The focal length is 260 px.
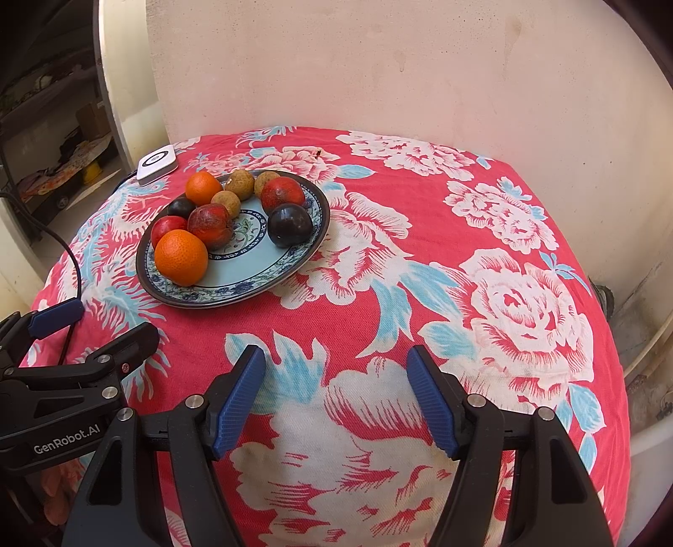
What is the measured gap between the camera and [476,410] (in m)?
0.068

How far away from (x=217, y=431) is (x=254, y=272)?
105mm

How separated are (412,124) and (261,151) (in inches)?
7.97

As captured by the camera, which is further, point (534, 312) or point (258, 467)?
point (534, 312)

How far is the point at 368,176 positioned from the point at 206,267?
0.566ft

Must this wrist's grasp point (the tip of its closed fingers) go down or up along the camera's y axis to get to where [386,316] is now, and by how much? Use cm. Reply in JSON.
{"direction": "up", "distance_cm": 1.9}

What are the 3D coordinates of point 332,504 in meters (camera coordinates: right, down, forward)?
(-0.002, 0.093, 0.080)

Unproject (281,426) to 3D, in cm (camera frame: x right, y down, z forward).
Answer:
(-2.5, 6.4, 10.2)

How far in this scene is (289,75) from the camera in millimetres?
255

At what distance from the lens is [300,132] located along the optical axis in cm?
30.3

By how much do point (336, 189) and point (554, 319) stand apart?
0.206 metres

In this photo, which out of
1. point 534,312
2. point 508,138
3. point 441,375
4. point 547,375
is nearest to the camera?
point 441,375

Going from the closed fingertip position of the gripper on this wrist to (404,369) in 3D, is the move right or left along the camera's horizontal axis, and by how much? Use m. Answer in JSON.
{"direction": "right", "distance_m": 0.032}

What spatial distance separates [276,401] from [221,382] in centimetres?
3.4

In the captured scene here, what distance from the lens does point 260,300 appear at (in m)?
0.145

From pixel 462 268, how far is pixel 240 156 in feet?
0.881

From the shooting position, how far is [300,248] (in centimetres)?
16.2

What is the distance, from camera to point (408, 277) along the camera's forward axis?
6.19 inches

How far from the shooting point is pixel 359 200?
20.7cm

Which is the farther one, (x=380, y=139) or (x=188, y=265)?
(x=380, y=139)

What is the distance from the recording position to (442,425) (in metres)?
0.070

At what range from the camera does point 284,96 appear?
0.280 m

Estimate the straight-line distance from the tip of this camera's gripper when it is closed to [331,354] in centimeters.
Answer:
0.6

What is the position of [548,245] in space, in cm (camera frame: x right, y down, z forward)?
(20.2, -3.6, 18.5)

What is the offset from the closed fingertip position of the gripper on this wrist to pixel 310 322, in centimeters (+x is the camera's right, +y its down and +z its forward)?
(-1.5, -1.6, 0.8)

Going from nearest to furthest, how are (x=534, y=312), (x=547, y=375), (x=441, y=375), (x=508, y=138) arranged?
(x=441, y=375)
(x=547, y=375)
(x=534, y=312)
(x=508, y=138)

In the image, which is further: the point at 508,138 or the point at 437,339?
the point at 508,138
